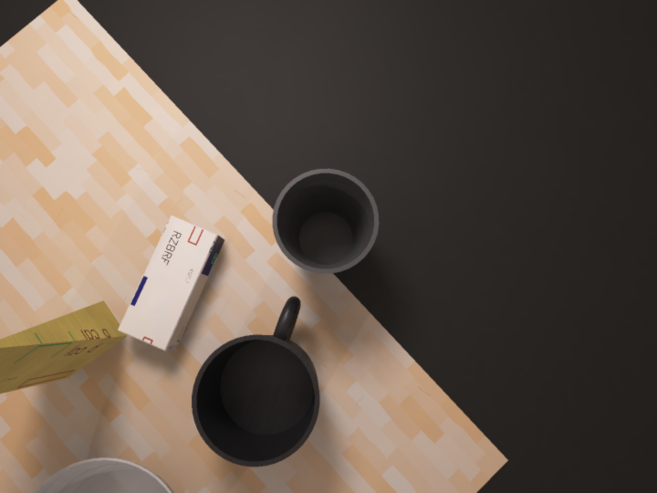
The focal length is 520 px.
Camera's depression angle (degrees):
82
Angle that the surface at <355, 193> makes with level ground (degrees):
82
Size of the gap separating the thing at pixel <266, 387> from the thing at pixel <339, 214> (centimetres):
2.3
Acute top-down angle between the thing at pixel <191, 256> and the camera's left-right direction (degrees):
67
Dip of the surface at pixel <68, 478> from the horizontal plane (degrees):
67
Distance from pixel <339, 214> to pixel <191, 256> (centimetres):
12.0
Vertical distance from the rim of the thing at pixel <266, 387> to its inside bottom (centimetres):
6.5
